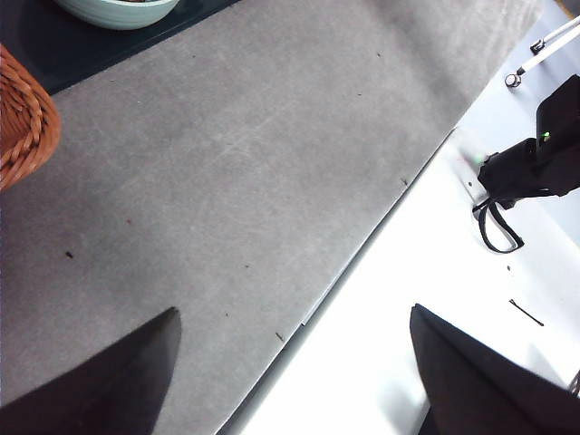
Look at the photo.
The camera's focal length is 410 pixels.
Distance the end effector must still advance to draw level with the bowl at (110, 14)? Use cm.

22 cm from the fingertips.

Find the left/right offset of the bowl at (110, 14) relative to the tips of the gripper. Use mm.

133 mm to the left, approximately.

